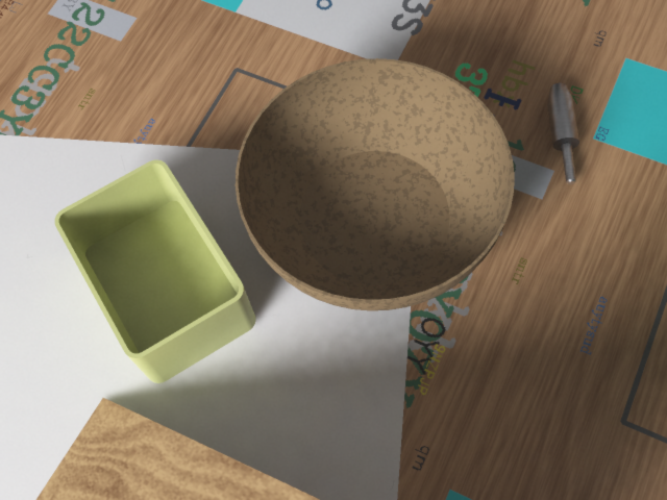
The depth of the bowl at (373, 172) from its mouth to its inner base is 34 mm.
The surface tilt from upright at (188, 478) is 55 deg.
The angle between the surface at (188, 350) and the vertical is 0 deg.
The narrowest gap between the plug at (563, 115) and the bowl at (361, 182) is 37 mm.
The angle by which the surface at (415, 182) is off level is 0 deg.
